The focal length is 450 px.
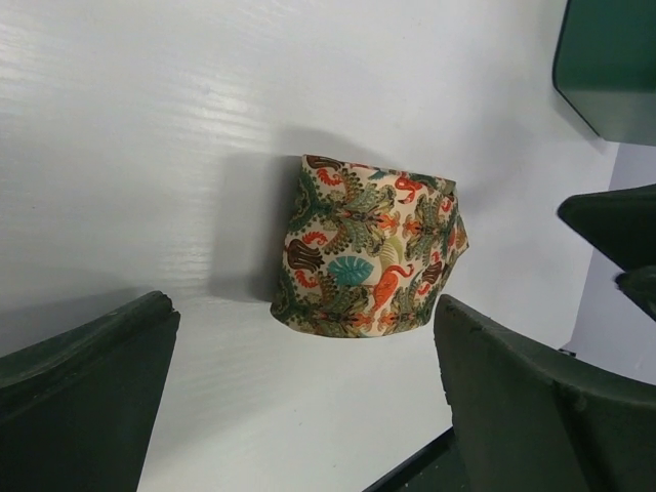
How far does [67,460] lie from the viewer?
84mm

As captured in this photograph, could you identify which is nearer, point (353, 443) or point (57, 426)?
point (57, 426)

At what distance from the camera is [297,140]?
19.3 cm

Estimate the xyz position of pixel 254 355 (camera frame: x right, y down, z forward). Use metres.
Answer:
(-0.033, 0.050, 0.200)

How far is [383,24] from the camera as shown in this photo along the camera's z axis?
0.220 m

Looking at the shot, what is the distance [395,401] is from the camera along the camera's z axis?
0.317 meters

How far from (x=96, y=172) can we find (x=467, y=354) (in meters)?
0.118

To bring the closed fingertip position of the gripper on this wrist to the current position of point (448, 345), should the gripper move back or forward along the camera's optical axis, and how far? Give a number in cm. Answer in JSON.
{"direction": "back", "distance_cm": 1.9}

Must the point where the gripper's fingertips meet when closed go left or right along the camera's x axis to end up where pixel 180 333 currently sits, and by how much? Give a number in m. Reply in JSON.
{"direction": "left", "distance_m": 0.048}

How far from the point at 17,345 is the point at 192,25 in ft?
0.373

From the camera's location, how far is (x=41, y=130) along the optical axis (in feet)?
0.393

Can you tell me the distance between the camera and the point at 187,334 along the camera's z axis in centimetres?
17.0

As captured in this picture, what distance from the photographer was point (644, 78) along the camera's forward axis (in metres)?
0.361

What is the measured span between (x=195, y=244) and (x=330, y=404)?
0.139 metres

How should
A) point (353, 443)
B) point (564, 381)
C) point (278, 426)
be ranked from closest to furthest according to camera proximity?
point (564, 381) → point (278, 426) → point (353, 443)

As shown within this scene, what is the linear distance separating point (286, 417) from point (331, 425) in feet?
0.149

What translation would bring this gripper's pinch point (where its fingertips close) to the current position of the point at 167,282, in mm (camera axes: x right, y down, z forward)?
(-49, -5, 10)

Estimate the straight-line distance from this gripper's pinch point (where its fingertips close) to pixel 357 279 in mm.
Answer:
29

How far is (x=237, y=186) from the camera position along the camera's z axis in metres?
0.174

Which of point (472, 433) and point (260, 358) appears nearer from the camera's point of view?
point (472, 433)

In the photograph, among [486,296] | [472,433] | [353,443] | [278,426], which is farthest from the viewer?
[486,296]

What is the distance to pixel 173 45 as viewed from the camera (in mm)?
143

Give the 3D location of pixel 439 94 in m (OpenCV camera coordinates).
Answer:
(0.068, -0.092, 0.273)

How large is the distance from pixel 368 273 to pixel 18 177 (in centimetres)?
11.6

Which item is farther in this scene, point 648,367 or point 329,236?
point 648,367

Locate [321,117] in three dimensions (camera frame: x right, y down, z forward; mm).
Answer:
(-3, -58, 200)

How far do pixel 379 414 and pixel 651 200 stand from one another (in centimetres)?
20.6
